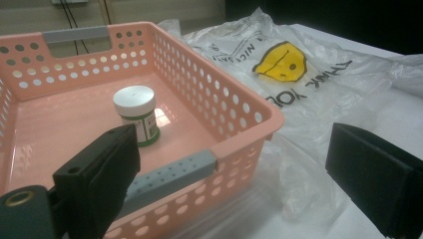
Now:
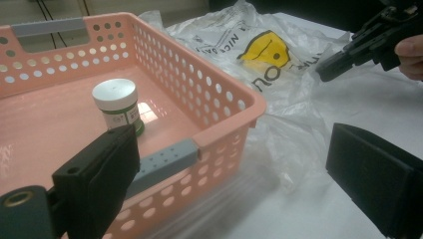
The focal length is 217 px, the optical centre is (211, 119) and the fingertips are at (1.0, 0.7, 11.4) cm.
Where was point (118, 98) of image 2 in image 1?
[137, 104]
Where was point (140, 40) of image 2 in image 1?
[159, 48]
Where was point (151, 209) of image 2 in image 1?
[165, 216]
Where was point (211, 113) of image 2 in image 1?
[226, 123]
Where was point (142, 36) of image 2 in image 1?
[161, 44]
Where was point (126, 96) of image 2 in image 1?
[145, 102]
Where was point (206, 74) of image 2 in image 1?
[223, 84]
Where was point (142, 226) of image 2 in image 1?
[155, 233]
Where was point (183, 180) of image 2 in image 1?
[197, 190]
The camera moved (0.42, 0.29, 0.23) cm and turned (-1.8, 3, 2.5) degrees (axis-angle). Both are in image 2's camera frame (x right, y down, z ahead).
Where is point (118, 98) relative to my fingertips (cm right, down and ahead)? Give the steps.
Same point in image 1: (137, 104)
Lens distortion: small
With the camera's turn undone = (137, 104) rotated by (1.8, -3, -2.5) degrees = (123, 100)
Disparity in x = 123 - 118 = 5 px, too small to triangulate
Depth ≈ 19.7 cm
Right of the camera = (x - centre x) × depth / focal length = (118 - 211) × 19.7 / 217 = -8.4 cm
Down from the camera = (y - centre y) × depth / focal length = (98 - 119) × 19.7 / 217 = -1.9 cm
From the fingertips = (right, down, depth) - fingertips = (-8.4, -1.9, 19.7) - (1.0, 0.7, 11.4) = (-9.4, -2.6, 8.3) cm
Between the fingers? no
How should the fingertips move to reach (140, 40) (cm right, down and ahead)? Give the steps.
Same point in image 1: (159, 48)
Lens distortion: small
With the camera's turn undone = (159, 48) rotated by (1.8, -3, -2.5) degrees = (143, 42)
Disparity in x = 143 - 140 = 3 px, too small to triangulate
Depth ≈ 31.4 cm
Right of the camera ≈ -10.4 cm
Down from the camera ≈ -11.6 cm
From the fingertips = (right, down, depth) - fingertips = (-10.4, -11.6, 31.4) - (1.0, 0.7, 11.4) = (-11.4, -12.3, 20.0) cm
Between the fingers? no
